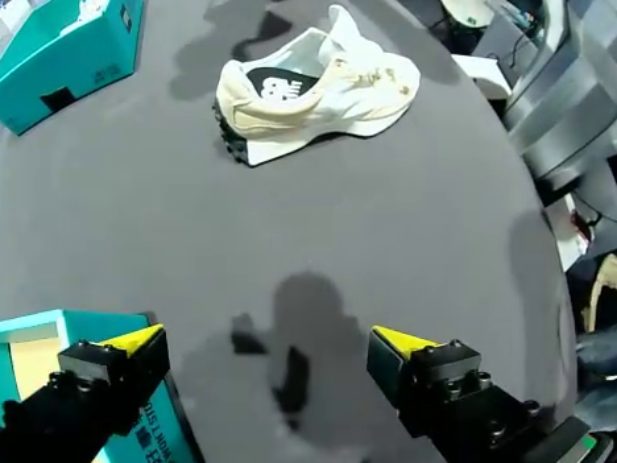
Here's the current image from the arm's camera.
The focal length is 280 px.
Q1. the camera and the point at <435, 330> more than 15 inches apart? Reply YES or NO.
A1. NO

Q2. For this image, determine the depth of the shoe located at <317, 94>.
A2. approximately 9.9 inches

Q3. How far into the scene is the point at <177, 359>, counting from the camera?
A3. approximately 9.9 inches

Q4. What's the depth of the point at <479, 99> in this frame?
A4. approximately 16.0 inches

